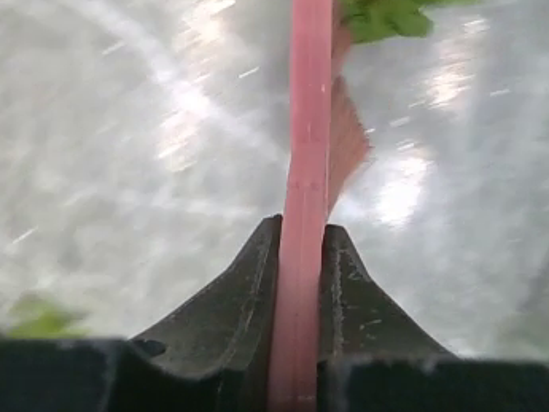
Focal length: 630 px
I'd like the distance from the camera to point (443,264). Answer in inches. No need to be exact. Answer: 12 inches
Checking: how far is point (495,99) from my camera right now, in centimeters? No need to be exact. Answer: 26 centimeters
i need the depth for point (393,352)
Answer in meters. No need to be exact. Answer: 0.08 meters
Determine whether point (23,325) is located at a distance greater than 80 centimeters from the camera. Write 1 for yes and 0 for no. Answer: 0
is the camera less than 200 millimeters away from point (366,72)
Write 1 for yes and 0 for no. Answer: 0
